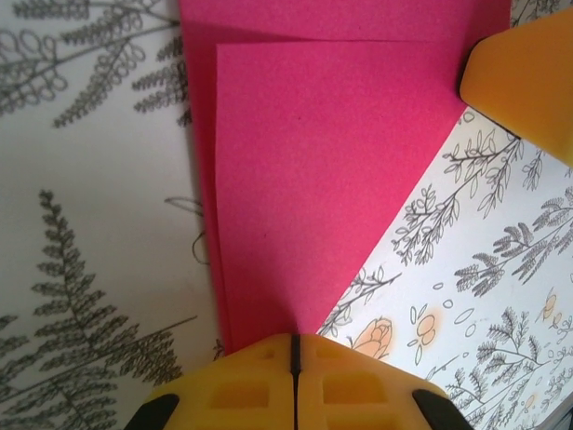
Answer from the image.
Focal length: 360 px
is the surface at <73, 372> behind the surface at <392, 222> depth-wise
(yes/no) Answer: No.
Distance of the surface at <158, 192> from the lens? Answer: 0.066 metres.
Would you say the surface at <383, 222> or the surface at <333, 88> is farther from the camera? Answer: The surface at <383, 222>.
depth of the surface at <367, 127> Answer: 0.085 metres.
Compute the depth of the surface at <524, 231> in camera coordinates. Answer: 0.144 metres.
